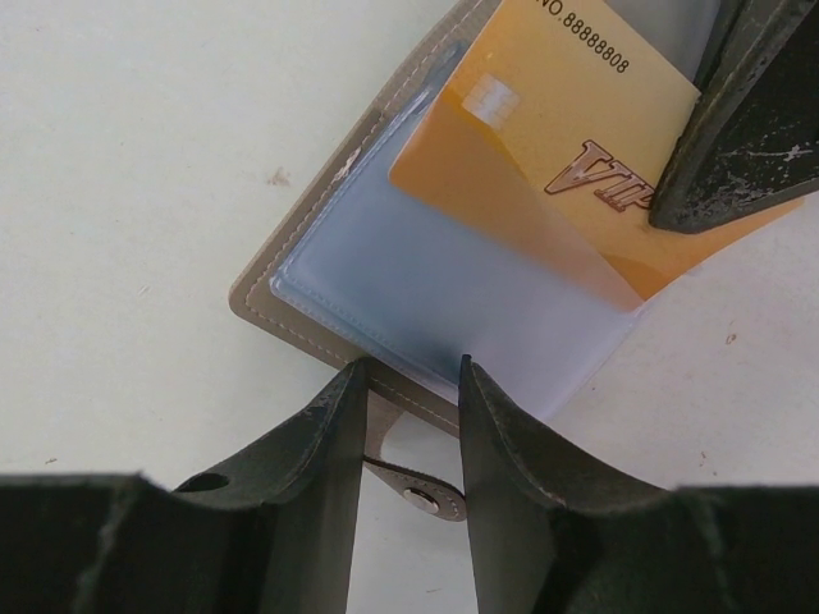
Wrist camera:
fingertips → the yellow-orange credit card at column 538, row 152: 6.5 centimeters
